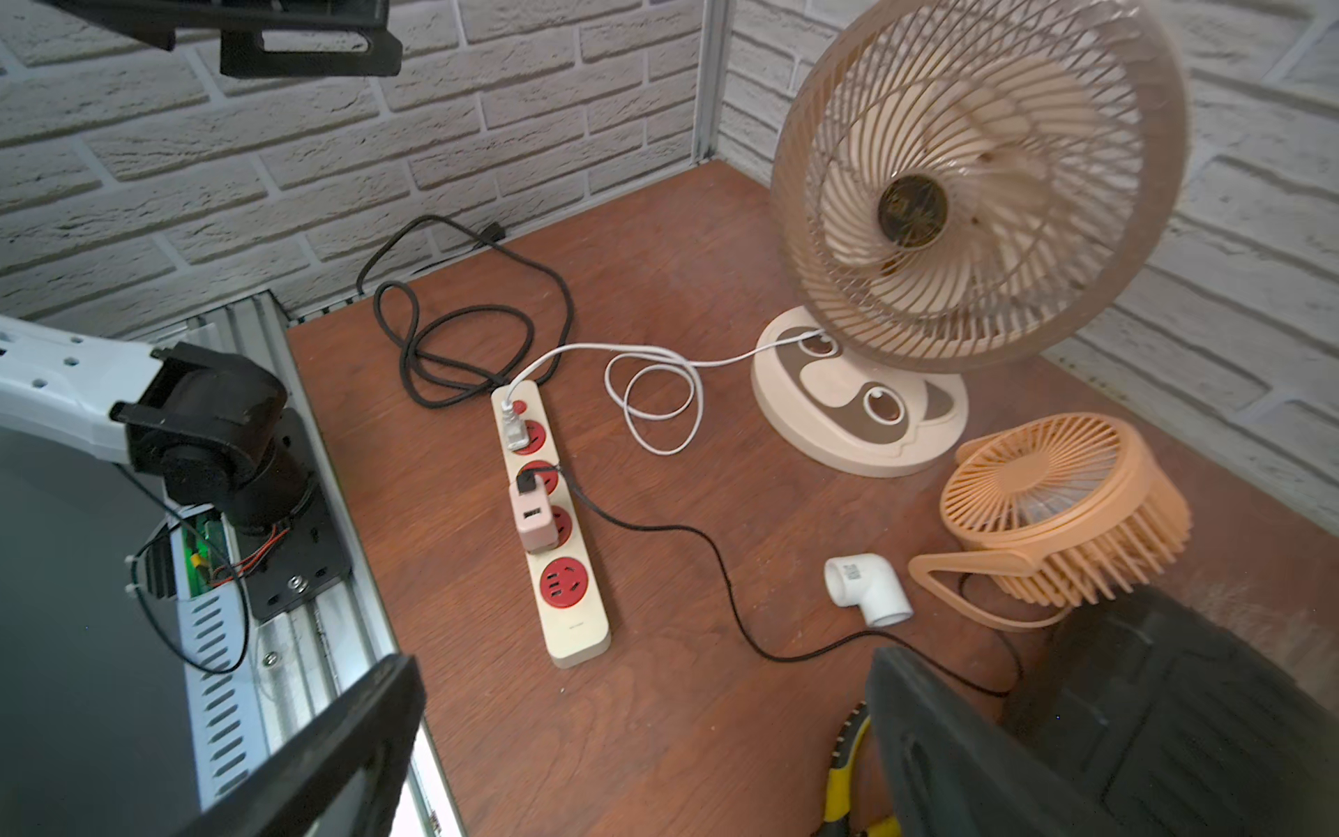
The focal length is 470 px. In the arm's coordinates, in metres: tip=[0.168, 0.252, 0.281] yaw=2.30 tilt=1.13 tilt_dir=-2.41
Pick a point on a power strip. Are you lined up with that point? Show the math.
Power strip: at (574, 623)
Where the gripper would land if lowered straight down: (648, 771)
Offset right in the image ≈ -0.055 m
Offset up in the image ≈ 0.078 m
Image right, in the arm's axes = (cos(yaw), sin(yaw)) = (cos(2.30), sin(2.30)) = (-0.666, 0.746)
Image up, in the arm's axes = (-sin(yaw), cos(yaw)) = (-0.746, -0.666)
Move = offset right × image right + offset up × image up = -0.055 × (-0.666, 0.746) + 0.078 × (-0.746, -0.666) = (-0.022, -0.093) m
Target = tip + move = (0.168, 0.252) + (-0.022, -0.093) = (0.146, 0.159) m
Distance to move = √((-0.022)² + (-0.093)²) = 0.096 m
Lined up (within 0.02 m)? 0.096 ≥ 0.02, so no
